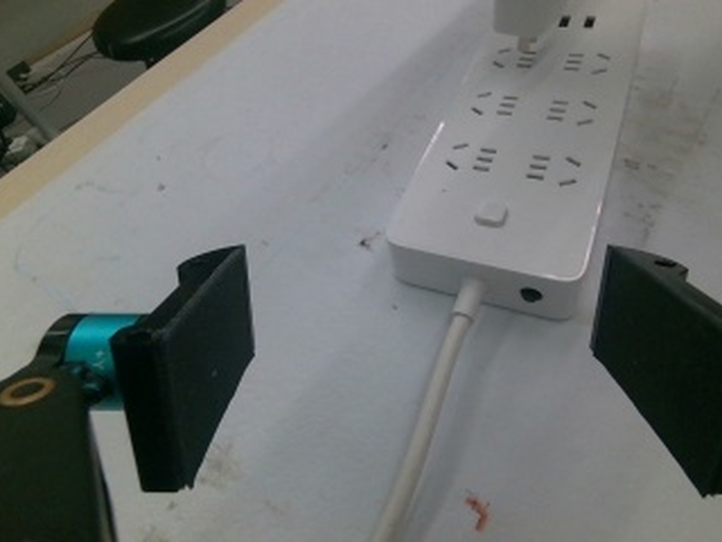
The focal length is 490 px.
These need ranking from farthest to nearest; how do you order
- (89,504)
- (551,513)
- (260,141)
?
(260,141) → (551,513) → (89,504)

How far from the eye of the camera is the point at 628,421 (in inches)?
7.04

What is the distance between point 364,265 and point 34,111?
167.5cm

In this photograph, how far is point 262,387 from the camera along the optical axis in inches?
8.73

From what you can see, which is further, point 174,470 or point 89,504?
point 174,470

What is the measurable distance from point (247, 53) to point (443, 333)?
0.311 metres

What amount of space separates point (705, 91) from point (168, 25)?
3.540 ft

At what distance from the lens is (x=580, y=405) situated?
186 millimetres

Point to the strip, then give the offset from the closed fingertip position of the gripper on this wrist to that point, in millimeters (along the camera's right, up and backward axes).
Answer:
(515, 147), offset (61, 67, -120)

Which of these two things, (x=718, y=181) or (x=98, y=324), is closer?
(x=98, y=324)

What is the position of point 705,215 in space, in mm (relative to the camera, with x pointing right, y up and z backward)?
(161, 26, -222)

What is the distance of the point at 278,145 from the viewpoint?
325 mm

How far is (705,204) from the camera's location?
8.89 inches

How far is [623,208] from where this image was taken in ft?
0.769

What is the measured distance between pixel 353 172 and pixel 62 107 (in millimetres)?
1974

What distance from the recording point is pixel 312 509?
0.186 meters

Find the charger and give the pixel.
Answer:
(520, 16)

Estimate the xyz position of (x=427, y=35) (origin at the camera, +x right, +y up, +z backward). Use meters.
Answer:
(0.050, 0.177, -0.365)

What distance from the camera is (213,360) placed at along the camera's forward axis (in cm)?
8.8
